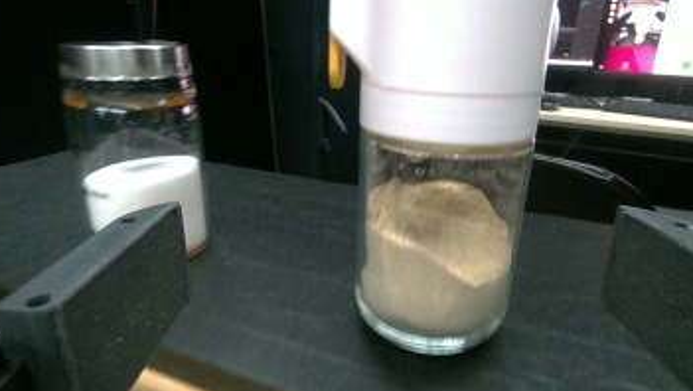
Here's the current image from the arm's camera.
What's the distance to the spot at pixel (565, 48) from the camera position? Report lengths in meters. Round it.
1.98 meters
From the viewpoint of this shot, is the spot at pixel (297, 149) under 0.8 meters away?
no
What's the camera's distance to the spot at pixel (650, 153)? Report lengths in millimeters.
1647 millimeters
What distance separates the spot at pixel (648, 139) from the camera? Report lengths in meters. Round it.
1.65 meters
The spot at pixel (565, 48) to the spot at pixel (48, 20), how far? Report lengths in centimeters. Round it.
203 centimeters
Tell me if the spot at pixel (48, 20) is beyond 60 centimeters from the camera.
yes
